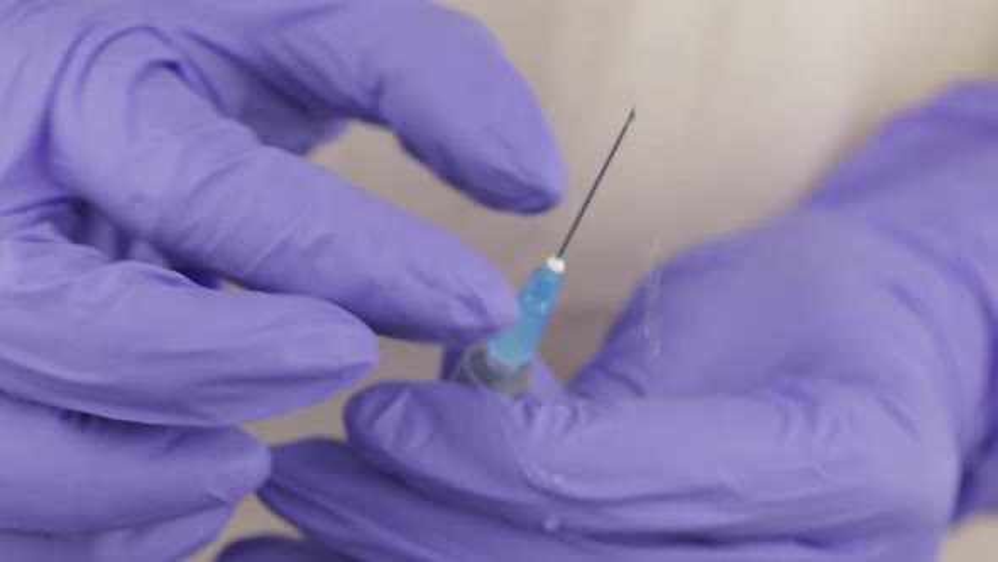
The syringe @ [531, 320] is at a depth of 24.4 centimetres.
